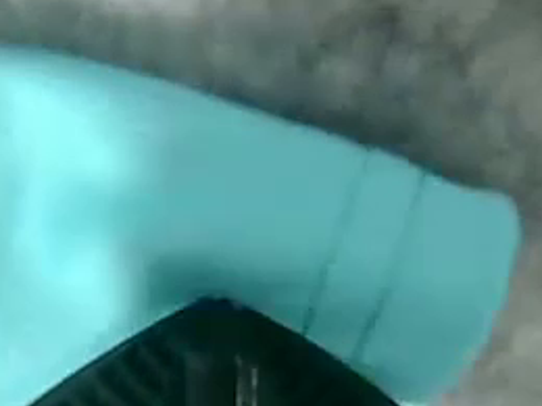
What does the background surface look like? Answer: It is a blurry, mottled grey-brown surface.
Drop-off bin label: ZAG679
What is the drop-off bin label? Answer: The drop-off bin label is ZAG679.
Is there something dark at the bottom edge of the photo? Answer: Yes, a dark, pointed shape is at the bottom edge.
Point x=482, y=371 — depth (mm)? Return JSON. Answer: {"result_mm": 131}
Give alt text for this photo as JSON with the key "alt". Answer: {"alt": "Blurry close-up of a smooth teal object with two thin lines near its end, with a dark gripper part in front"}
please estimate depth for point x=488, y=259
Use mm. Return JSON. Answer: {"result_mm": 116}
